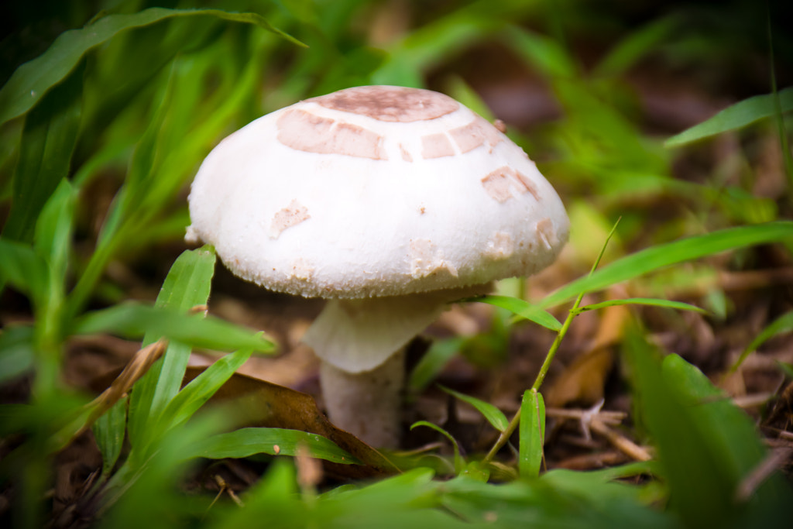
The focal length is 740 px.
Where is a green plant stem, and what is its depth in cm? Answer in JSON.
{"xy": [551, 353], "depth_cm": 14.2}
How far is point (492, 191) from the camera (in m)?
0.147
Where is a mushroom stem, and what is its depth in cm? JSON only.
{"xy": [366, 400], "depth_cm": 18.4}
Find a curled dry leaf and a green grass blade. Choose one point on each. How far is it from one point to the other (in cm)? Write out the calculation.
Curled dry leaf: at (294, 418), depth: about 15.3 cm
Green grass blade: at (176, 357), depth: about 14.8 cm
Difference across the image: about 2.7 cm
Depth difference = 15.3 - 14.8 = 0.5 cm
Distance = sqrt(difference across the image^2 + depth difference^2) = sqrt(2.7^2 + 0.5^2) = 2.7 cm
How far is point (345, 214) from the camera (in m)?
0.140
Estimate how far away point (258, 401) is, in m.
0.155
